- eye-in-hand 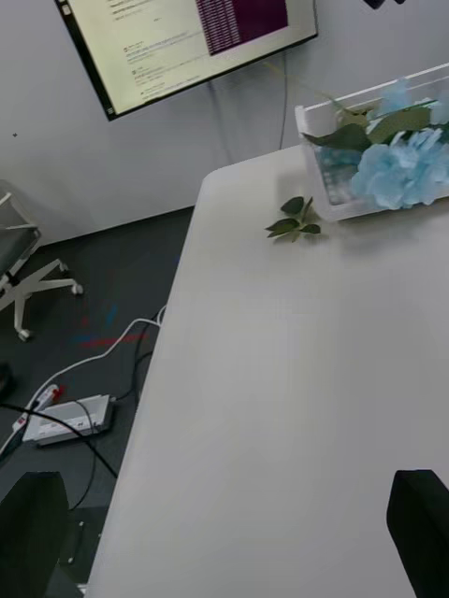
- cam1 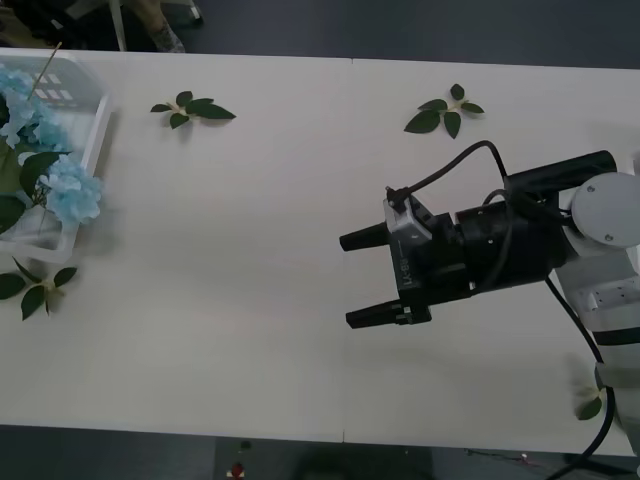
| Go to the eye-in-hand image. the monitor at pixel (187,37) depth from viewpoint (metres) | 1.60 |
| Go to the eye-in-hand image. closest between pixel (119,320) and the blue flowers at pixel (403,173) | blue flowers at pixel (403,173) |
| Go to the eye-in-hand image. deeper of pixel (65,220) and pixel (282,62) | pixel (65,220) |
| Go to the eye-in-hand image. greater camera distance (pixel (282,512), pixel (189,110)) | pixel (189,110) |
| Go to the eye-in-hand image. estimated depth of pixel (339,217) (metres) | 0.54 |
